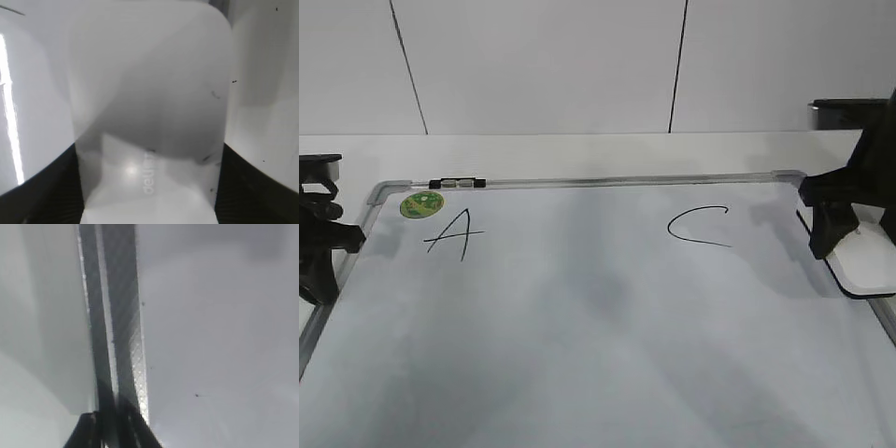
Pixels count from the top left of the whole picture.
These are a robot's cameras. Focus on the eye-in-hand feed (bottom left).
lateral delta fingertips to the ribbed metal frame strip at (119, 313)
Right by 0.3 cm
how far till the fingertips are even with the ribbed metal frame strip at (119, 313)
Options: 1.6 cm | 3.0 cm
1.6 cm
